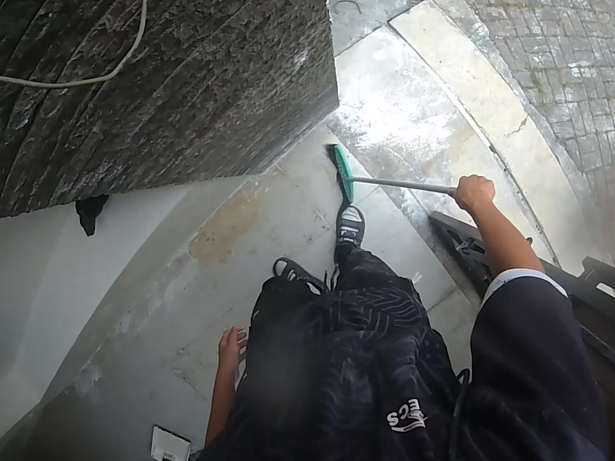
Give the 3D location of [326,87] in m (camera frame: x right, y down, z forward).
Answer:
(0.053, -0.422, 0.912)

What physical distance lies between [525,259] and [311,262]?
3.549 ft

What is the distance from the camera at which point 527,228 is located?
139.3 cm

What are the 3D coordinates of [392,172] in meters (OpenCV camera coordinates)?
(0.355, -0.245, 1.351)

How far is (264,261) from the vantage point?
4.529ft

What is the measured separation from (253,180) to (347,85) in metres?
0.578

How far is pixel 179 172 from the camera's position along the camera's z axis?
626mm

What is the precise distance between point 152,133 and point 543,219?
5.700 ft

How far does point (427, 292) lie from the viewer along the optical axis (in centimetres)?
138.7

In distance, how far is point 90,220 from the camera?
76.4 centimetres

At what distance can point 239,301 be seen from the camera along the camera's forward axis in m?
1.418

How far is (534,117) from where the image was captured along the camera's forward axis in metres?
1.367

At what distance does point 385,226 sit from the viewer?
1366 mm

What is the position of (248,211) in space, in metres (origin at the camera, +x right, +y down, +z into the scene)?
(-0.243, -0.080, 1.352)

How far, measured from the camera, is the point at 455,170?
4.482 feet
